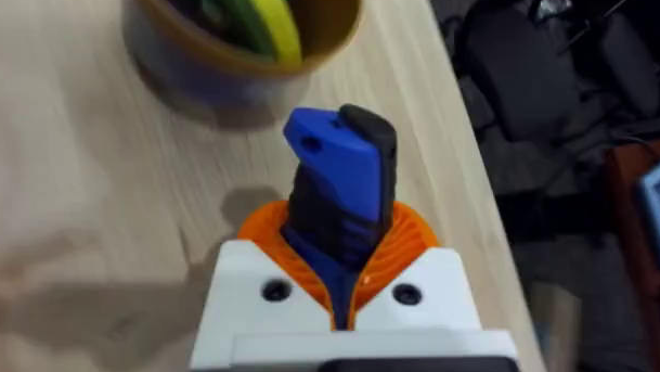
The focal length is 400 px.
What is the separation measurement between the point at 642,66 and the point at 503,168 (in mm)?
641

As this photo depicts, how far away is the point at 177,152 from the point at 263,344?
0.642 feet

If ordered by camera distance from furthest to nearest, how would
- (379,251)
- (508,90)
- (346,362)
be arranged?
(508,90) > (379,251) > (346,362)

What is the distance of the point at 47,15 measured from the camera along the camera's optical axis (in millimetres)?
250

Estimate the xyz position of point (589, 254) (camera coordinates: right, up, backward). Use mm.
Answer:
(1349, -356, -2095)

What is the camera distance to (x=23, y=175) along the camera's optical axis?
8.88 inches

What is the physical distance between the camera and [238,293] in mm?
126

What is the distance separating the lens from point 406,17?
0.412m

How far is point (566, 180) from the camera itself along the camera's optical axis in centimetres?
207.2

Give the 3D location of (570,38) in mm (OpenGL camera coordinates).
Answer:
(1297, 796, -2154)

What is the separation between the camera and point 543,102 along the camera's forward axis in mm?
1334

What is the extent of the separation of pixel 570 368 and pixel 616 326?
632 mm

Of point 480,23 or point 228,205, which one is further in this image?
point 480,23

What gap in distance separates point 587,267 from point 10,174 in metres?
2.425

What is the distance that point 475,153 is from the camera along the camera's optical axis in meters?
0.425

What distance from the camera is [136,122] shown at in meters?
0.262

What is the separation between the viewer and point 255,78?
0.217 metres

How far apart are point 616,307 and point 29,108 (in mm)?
2618

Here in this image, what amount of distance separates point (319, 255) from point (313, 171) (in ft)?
0.115

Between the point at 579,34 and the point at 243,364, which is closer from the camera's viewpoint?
the point at 243,364

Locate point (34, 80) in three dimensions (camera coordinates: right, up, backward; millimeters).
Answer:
(-176, 63, -238)

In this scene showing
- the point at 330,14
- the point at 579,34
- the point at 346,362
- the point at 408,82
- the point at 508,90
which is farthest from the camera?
the point at 579,34

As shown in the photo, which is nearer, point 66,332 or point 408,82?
point 66,332
